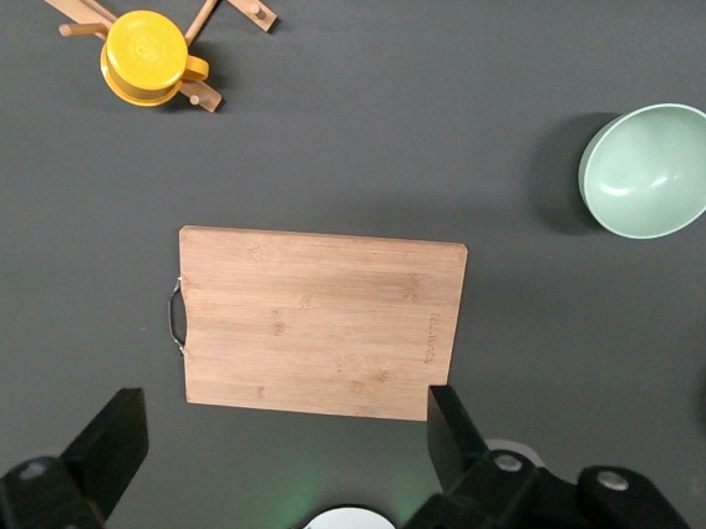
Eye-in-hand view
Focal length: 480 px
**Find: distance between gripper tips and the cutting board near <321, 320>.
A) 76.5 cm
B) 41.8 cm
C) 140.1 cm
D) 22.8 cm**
B) 41.8 cm

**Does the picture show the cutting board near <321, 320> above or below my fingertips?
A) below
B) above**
B) above

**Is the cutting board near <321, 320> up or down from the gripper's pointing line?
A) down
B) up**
A) down

